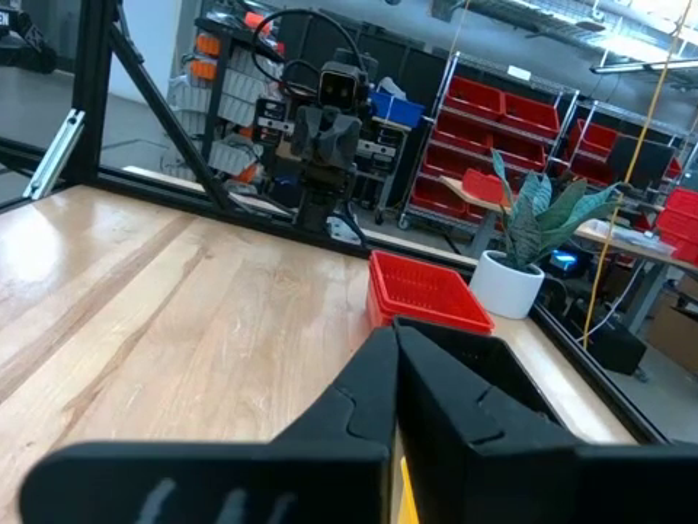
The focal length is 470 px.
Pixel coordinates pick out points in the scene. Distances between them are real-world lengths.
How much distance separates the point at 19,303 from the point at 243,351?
7.42 inches

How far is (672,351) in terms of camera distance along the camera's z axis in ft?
10.33

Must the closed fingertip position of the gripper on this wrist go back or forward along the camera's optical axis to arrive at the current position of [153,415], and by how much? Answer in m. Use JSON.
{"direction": "forward", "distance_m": 0.205}

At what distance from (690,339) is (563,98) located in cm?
211.6

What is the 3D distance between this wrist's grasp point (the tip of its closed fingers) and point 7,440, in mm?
269

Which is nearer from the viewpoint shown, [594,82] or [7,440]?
[7,440]

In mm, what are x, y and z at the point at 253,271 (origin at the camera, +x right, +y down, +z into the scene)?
(-119, 12, 586)

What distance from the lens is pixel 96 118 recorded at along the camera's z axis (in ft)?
2.21

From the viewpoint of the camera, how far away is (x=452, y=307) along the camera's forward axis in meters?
0.54

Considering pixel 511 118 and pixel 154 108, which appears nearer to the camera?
pixel 154 108

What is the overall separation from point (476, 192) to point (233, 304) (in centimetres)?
216.9

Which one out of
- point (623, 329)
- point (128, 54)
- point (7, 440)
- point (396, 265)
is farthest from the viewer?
point (623, 329)

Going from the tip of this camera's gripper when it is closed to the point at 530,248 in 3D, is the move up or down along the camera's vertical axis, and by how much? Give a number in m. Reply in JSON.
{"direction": "up", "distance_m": 0.039}

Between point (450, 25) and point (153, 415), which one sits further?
point (450, 25)

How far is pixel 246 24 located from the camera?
251.7 centimetres

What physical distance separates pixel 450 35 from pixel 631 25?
164.0 cm

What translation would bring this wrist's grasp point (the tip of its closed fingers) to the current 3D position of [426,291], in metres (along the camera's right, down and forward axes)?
(0.086, 0.018, 0.475)

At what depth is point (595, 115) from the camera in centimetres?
403.9

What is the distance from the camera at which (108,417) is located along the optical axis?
30.2 cm

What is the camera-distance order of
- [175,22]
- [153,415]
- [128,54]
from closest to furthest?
1. [153,415]
2. [128,54]
3. [175,22]

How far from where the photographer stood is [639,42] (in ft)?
14.06

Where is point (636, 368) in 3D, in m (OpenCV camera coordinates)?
(1.677, 0.625, 2.739)

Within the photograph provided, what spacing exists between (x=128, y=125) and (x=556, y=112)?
137.35 inches

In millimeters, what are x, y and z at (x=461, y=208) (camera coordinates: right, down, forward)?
(940, -442, 3949)

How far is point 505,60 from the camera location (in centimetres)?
435.2

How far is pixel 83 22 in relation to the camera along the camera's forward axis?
0.62 meters

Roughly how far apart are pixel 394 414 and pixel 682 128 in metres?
5.33
